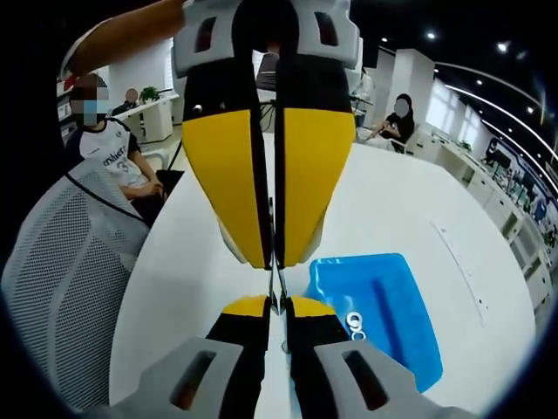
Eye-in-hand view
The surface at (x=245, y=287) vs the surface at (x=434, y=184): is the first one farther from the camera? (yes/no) No
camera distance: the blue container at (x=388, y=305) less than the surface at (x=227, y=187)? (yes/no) No
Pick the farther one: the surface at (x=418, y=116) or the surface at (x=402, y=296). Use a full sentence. Comparing how far the surface at (x=418, y=116) and the surface at (x=402, y=296) are from the camera, the farther is the surface at (x=418, y=116).
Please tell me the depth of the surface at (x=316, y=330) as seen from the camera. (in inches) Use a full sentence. The z-distance from the camera to the surface at (x=316, y=330) is 3 inches.
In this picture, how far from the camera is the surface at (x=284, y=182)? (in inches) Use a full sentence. Relative to the camera, the surface at (x=284, y=182) sits at a depth of 2 inches.
